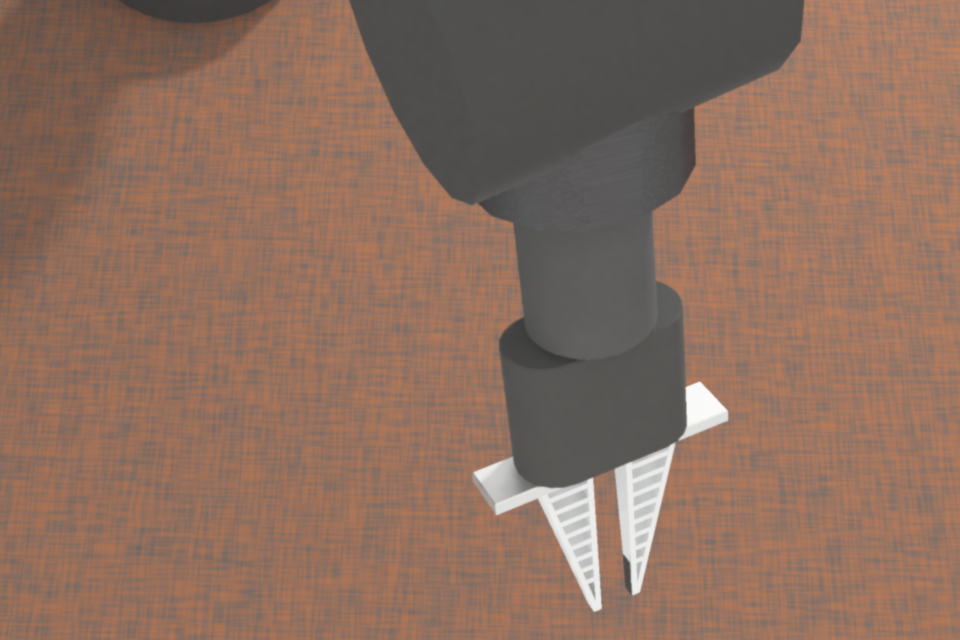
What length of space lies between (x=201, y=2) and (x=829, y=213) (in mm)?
374

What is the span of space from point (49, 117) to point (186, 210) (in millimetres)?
101

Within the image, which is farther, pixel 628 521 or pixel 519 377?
pixel 628 521

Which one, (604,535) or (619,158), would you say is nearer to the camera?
(619,158)

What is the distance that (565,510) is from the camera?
2.205 ft

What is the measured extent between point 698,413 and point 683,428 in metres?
0.015

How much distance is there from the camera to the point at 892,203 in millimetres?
921

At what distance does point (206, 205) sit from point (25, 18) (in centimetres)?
16.7

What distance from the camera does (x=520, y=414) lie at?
0.630m

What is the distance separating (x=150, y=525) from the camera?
0.836 metres

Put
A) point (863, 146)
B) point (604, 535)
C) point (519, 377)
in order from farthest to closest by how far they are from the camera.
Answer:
point (863, 146) > point (604, 535) > point (519, 377)

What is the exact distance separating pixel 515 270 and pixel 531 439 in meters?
0.275

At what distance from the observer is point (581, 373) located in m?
0.616

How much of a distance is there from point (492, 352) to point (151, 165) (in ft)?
0.724

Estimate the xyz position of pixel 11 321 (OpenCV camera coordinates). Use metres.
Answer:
(-0.250, 0.001, 0.881)

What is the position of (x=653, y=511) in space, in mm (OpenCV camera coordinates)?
(73, 81, 698)

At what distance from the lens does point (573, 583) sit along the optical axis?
0.827 metres

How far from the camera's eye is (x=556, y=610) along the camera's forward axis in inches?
32.32

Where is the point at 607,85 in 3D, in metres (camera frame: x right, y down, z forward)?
(0.039, -0.072, 0.506)

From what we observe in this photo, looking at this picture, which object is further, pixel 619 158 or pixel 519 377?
pixel 519 377

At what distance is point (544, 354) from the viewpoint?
61.7 centimetres

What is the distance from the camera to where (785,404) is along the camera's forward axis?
86.9cm

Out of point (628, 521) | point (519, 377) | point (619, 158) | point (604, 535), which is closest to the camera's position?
point (619, 158)
